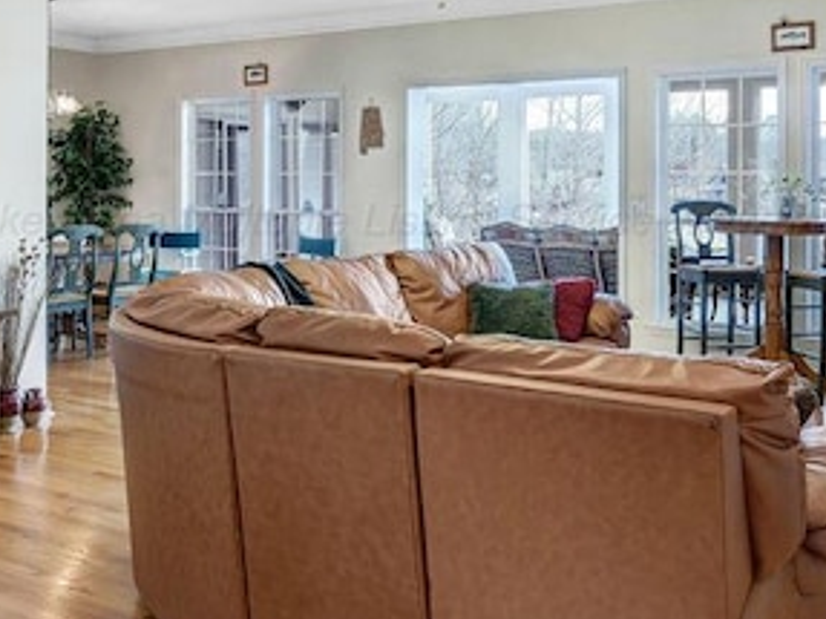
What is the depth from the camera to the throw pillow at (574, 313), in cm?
540.2
